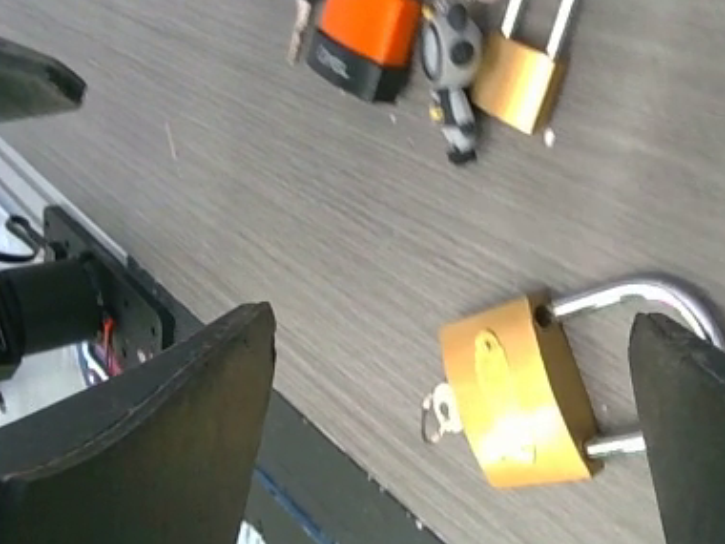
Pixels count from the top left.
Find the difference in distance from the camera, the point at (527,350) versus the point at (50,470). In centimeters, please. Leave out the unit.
18.1
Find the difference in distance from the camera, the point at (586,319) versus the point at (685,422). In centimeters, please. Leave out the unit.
14.7
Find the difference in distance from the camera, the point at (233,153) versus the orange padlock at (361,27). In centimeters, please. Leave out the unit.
12.7
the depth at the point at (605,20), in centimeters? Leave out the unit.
22.7
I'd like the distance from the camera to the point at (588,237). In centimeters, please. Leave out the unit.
24.8
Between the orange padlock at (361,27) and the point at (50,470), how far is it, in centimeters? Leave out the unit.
23.9
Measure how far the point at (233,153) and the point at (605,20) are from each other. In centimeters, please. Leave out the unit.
23.6
